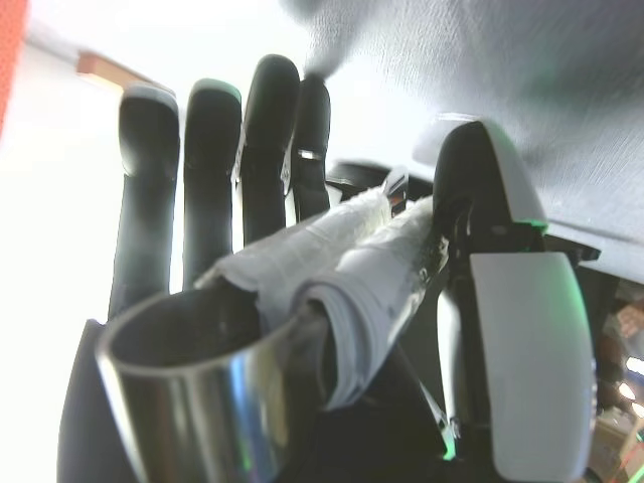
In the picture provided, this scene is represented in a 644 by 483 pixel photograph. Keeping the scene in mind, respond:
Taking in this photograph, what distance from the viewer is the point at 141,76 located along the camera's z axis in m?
0.232

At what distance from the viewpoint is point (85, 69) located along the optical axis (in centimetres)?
22.4

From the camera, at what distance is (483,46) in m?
0.082

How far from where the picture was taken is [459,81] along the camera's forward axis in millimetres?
101

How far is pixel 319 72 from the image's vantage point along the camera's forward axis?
0.424 ft

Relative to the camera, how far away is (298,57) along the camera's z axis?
0.122 m
